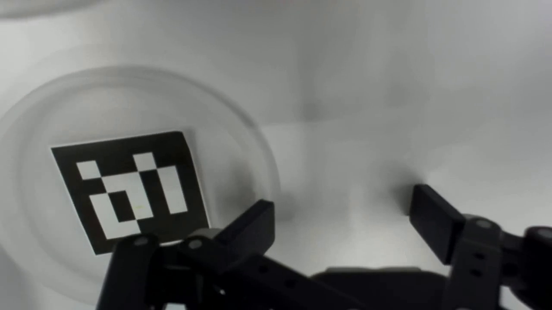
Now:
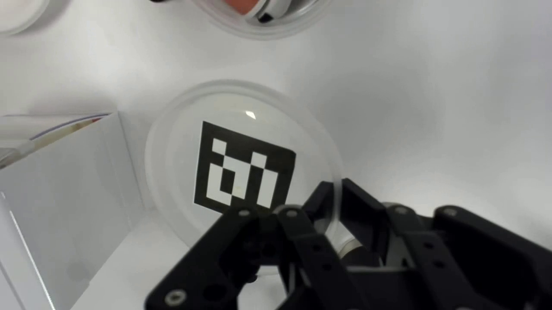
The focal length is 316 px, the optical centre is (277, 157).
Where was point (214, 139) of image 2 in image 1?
moved
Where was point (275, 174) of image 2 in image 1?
moved
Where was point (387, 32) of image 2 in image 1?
[361, 41]
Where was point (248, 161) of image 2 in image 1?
moved
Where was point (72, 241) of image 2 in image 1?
out of view
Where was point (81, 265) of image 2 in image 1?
out of view
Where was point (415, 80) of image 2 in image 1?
[406, 132]
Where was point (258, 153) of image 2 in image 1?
moved
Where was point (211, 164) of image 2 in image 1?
moved
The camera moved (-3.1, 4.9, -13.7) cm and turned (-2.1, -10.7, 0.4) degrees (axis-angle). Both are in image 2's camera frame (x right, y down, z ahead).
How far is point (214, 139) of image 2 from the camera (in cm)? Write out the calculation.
Same point in image 1: it moved, so can't triangulate
Estimated depth ≈ 17.8 cm
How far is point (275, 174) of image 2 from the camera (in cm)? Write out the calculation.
Same point in image 1: it moved, so can't triangulate
Estimated depth ≈ 17.8 cm
